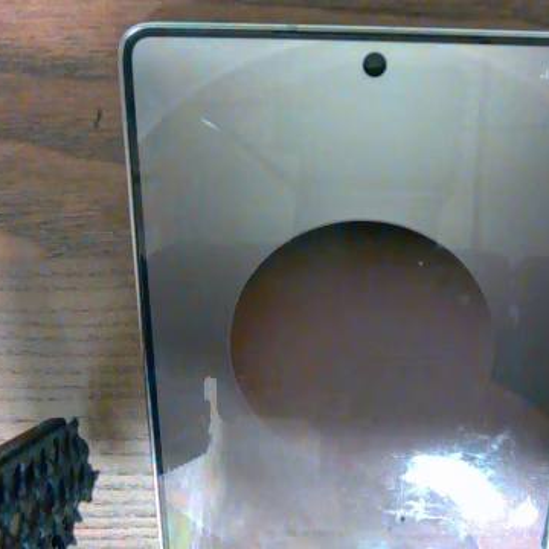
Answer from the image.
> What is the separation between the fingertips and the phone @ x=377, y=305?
around 3.2 centimeters
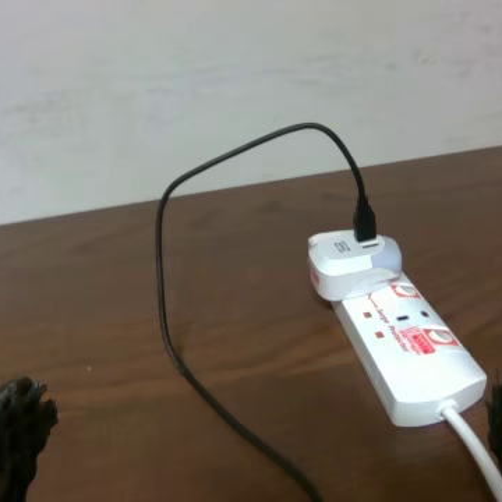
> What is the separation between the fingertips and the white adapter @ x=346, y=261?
around 26.6 centimeters
